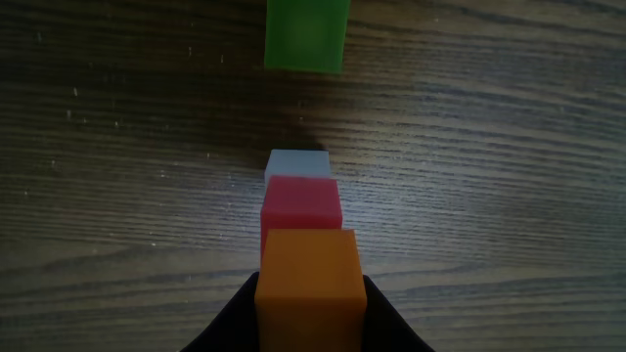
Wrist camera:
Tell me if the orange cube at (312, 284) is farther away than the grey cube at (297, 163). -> No
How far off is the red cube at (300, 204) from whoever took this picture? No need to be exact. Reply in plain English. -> In camera coordinates, the red cube at (300, 204) has a depth of 11cm.
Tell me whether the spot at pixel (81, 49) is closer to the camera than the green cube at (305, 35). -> No
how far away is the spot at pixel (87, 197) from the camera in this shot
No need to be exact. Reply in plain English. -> Along the camera's viewing axis, the spot at pixel (87, 197) is 15cm out.
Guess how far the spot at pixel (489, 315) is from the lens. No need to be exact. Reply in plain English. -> In camera coordinates, the spot at pixel (489, 315) has a depth of 18cm.
